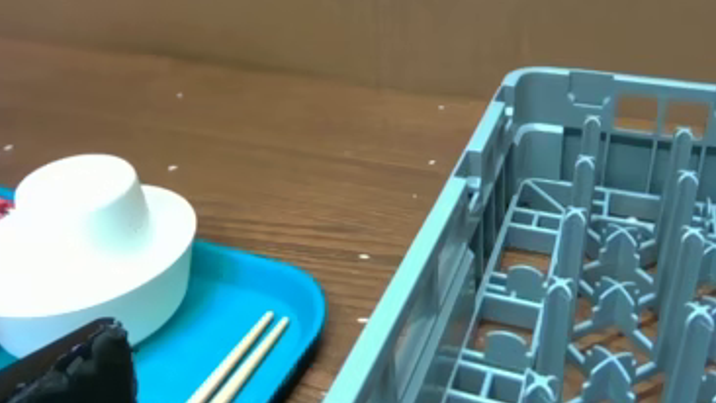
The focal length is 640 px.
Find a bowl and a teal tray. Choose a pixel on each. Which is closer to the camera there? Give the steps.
Bowl: pixel (79, 261), depth ≈ 31.9 cm
Teal tray: pixel (245, 284), depth ≈ 38.7 cm
Comparison: 31.9 < 38.7
Closer: bowl
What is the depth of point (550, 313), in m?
0.257
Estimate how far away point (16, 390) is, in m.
0.070
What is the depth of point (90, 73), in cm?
71.2
